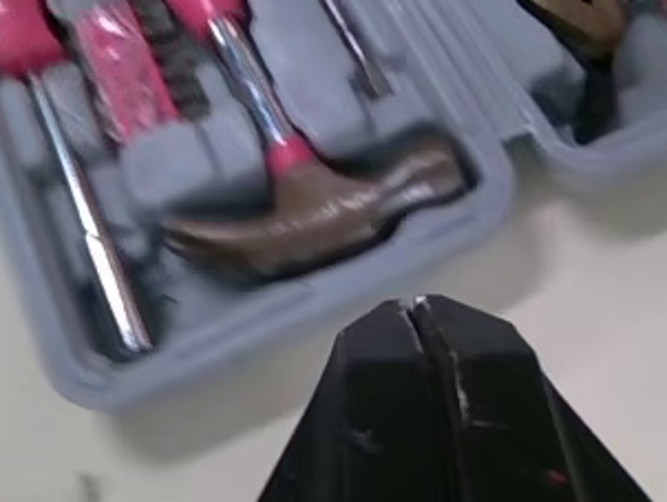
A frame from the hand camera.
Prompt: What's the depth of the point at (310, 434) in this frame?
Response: Looks like 7.0 centimetres.

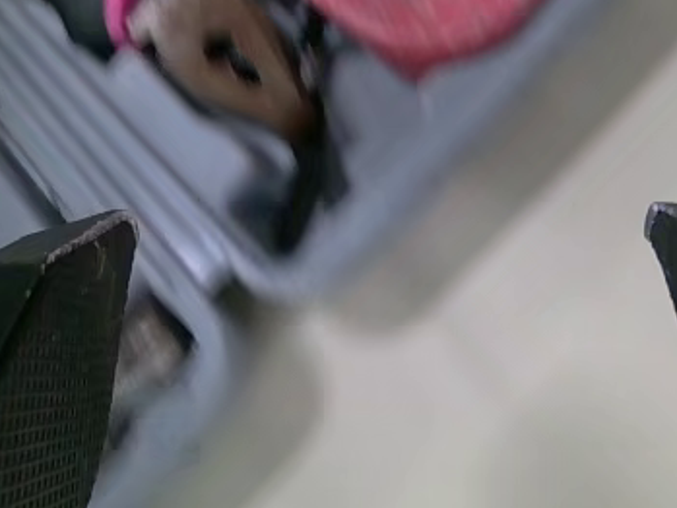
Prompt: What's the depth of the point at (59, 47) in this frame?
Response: Looks like 20.9 centimetres.

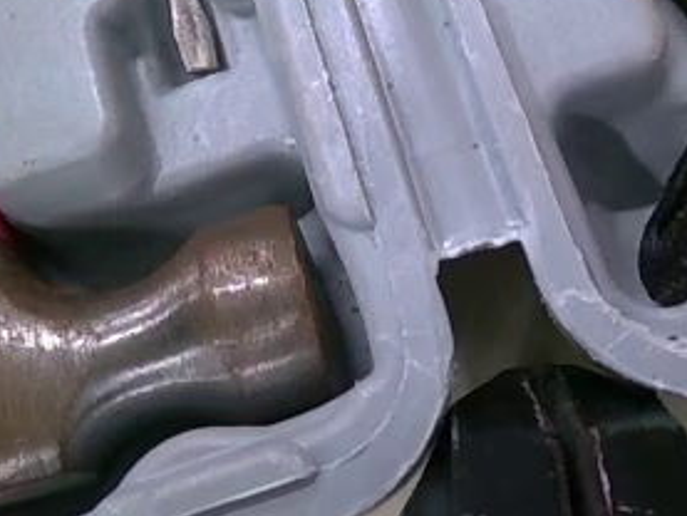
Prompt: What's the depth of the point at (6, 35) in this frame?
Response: Looks like 10.7 centimetres.

